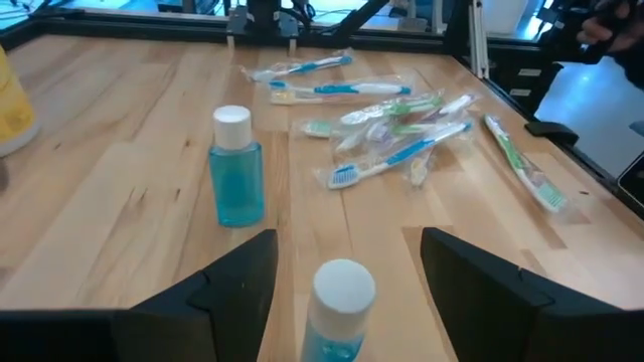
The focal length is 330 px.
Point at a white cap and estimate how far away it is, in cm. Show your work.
Location: (231, 116)
Opposite edges: (231, 106), (234, 149)
Apparent size = √((234 - 231)² + (149 - 106)²) = 43 px
Real size ≈ 2.7 cm
Depth = focal length · real size / apparent size = 330 · 2.7 / 43 = 20.7 cm
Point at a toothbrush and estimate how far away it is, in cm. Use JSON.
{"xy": [347, 175], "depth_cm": 29.5}
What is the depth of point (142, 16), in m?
0.597
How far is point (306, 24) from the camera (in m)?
0.596
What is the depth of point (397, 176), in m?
0.314
